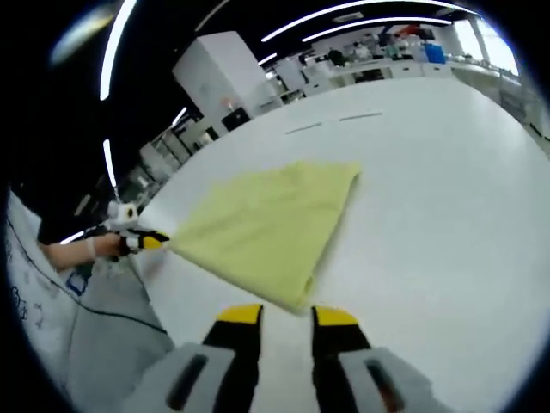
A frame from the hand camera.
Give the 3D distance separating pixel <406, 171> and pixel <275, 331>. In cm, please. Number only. 23.6
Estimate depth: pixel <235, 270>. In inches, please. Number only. 8.5
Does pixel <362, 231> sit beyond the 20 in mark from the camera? no
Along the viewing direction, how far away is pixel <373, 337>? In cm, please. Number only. 10.1
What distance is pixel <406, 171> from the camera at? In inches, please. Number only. 7.4
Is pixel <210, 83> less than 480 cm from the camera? yes
